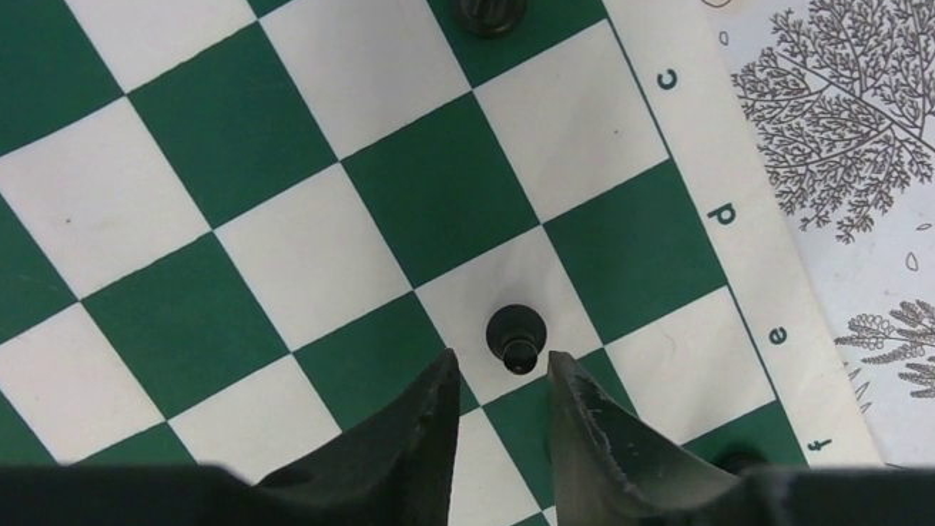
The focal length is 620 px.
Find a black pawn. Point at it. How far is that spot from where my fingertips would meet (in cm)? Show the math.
Where the fingertips would meet: pixel (504, 362), depth ≈ 14.9 cm
Black pawn: pixel (516, 332), depth ≈ 16.2 cm
Ahead = object depth − fingertip depth = 16.2 − 14.9 = 1.3 cm
Right of the fingertips ≈ 0.3 cm
Down from the fingertips ≈ -0.6 cm
Total distance = √(ahead² + right² + down²) = √(1.3² + 0.3² + (-0.6)²) = 1.5 cm
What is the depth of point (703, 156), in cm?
15.5
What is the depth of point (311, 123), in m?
0.15
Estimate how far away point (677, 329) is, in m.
0.17
